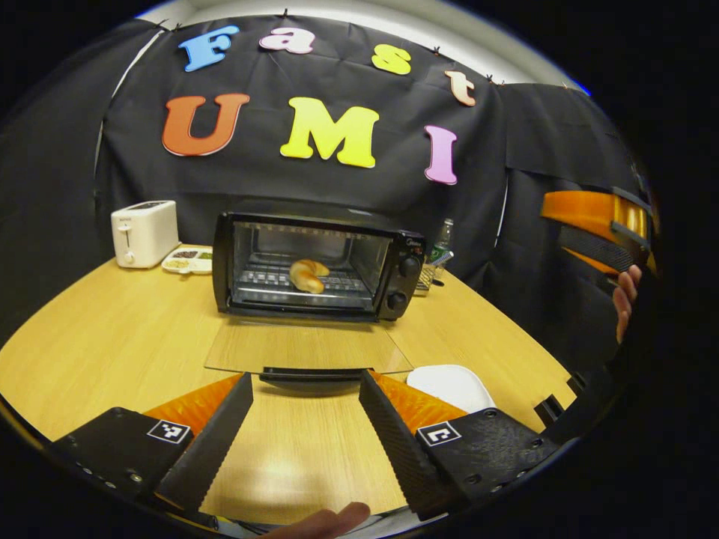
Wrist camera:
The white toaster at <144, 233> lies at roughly 35.6cm from the camera.
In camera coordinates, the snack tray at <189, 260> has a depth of 45.6cm.
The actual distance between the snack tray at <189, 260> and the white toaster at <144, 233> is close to 13.5cm.
